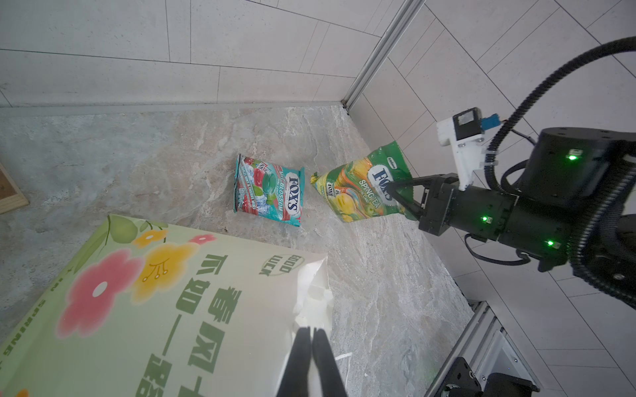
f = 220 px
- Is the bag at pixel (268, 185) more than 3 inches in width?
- yes
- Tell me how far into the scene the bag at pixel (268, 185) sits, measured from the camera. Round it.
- about 19 inches
